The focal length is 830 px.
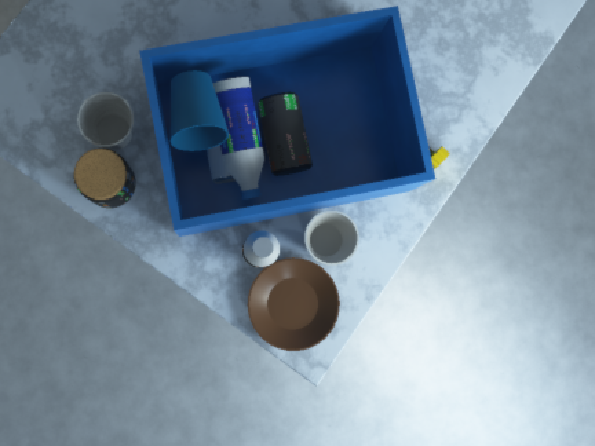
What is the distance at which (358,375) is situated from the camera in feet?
7.489

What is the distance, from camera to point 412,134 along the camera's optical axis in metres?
1.229

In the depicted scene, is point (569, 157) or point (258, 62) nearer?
point (258, 62)

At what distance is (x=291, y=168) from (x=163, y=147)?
217 mm

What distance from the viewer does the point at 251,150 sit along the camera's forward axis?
1.235 metres

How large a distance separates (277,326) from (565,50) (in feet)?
4.931

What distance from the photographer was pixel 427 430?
2.290 metres

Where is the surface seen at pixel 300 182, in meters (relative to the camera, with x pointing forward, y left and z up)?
(1.348, -0.006, 0.066)

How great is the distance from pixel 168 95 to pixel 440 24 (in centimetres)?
46.8

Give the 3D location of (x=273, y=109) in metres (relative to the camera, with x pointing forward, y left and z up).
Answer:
(1.288, 0.037, 0.176)

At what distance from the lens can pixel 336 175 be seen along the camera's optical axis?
135.5 centimetres

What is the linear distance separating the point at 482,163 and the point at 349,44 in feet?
3.685

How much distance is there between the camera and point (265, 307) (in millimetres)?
1325

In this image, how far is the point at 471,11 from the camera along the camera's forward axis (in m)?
1.400

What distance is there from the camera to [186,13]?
4.439ft

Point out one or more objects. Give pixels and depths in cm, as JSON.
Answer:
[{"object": "cup", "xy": [196, 110], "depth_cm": 116.8}, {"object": "plate", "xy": [294, 304], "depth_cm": 133.2}]

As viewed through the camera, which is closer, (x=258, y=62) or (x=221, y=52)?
(x=221, y=52)
